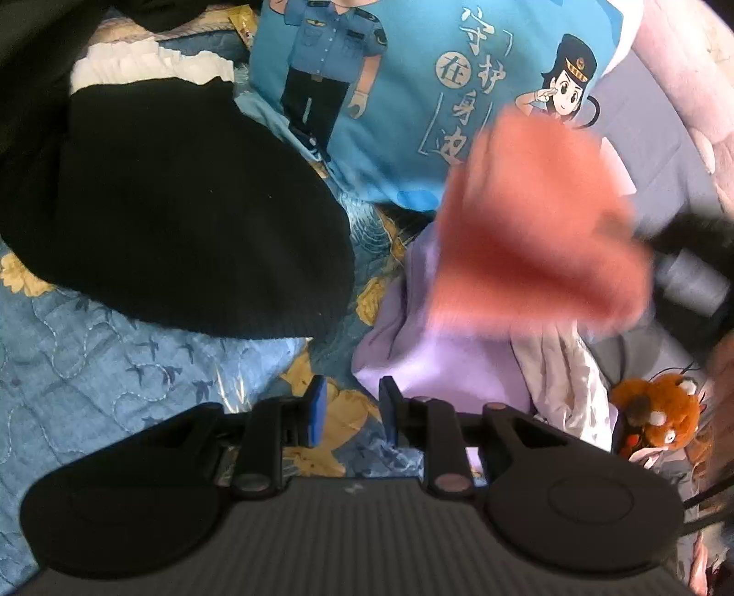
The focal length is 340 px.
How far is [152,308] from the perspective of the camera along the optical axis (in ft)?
0.525

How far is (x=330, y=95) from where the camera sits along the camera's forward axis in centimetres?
25.1

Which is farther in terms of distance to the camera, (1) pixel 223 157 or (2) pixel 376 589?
(1) pixel 223 157

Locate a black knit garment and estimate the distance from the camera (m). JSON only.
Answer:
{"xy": [174, 206], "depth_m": 0.181}

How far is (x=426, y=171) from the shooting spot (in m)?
0.307

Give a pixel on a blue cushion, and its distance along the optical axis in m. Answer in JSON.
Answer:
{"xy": [413, 92], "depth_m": 0.249}

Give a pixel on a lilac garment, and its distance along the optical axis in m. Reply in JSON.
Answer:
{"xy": [426, 358], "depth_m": 0.245}

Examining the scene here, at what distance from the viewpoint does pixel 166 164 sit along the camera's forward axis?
7.25 inches

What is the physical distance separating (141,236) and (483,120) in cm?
30.2

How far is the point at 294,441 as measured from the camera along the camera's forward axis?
0.097 metres

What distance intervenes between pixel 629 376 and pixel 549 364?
1.397ft

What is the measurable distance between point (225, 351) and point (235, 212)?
0.299ft

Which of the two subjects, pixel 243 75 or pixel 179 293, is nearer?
pixel 179 293

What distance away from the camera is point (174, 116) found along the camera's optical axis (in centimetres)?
20.0

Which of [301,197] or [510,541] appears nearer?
[510,541]

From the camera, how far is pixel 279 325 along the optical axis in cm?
21.7

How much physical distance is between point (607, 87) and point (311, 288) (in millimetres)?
554

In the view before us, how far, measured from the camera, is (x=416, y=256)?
311mm

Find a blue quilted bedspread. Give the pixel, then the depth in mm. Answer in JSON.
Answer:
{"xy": [92, 348], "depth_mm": 135}

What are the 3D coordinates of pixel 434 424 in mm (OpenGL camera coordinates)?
(22, -33, -83)

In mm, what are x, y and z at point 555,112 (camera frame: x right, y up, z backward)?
(232, 212, -293)

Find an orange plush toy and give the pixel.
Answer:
(661, 412)
